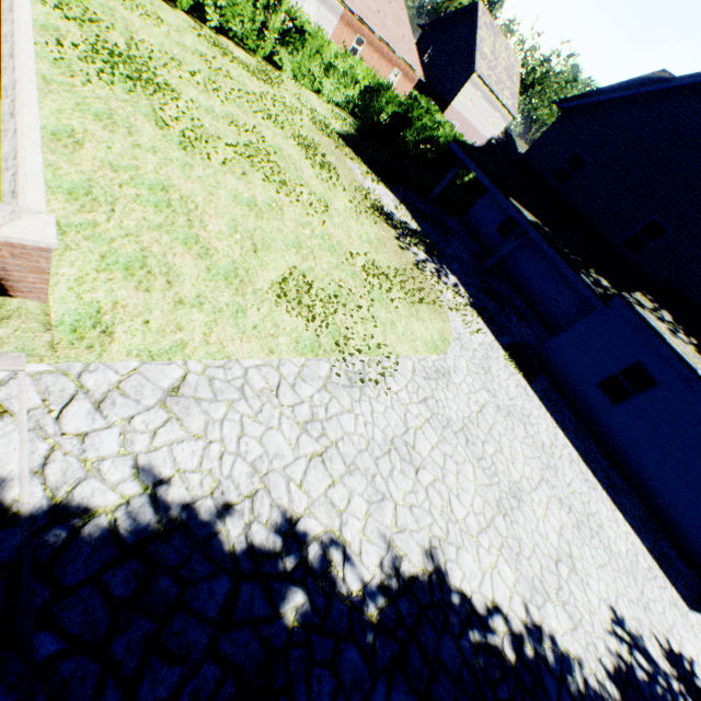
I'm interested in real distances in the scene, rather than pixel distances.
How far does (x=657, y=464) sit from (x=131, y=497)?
1463cm

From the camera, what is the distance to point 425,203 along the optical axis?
59.7 feet

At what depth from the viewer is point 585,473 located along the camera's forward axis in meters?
9.99

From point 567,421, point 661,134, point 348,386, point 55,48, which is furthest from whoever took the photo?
point 661,134

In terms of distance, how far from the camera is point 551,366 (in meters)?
13.6

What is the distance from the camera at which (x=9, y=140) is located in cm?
408

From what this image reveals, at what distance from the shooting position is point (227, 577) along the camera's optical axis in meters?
3.49

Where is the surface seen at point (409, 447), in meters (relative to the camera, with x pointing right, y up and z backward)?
(1.04, -1.73, -6.25)

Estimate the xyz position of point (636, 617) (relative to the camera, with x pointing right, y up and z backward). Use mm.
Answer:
(5937, -5529, -7266)

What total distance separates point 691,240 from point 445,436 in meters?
15.4

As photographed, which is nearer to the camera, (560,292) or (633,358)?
(633,358)

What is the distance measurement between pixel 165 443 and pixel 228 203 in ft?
18.2

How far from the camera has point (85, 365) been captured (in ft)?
12.8

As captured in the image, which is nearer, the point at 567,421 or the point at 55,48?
the point at 55,48

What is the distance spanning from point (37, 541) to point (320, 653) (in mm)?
2812

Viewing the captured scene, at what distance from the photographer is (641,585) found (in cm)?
812

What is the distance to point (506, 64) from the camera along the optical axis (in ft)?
135

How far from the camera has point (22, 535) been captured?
2.84 m

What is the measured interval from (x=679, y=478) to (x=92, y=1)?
21.9 metres

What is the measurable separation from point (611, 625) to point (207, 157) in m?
12.7

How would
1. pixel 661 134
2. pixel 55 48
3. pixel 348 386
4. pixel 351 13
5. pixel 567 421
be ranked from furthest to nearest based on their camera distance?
pixel 351 13, pixel 661 134, pixel 567 421, pixel 55 48, pixel 348 386

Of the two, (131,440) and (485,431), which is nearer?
(131,440)

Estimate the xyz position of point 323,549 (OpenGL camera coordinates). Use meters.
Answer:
(-0.32, -2.40, -4.24)
